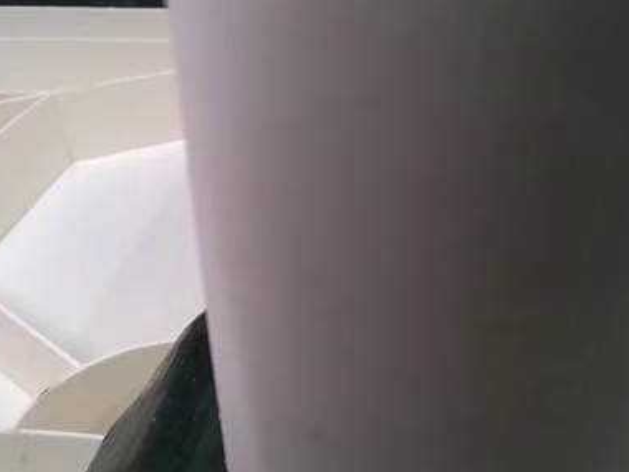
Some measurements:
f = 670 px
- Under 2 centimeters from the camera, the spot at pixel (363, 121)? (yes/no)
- no
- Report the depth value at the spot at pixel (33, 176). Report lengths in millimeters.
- about 252 millimeters
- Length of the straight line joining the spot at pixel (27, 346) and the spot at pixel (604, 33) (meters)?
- about 0.156 meters
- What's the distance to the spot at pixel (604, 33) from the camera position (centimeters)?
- about 3.9 centimeters
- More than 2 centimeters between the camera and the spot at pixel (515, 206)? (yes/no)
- yes
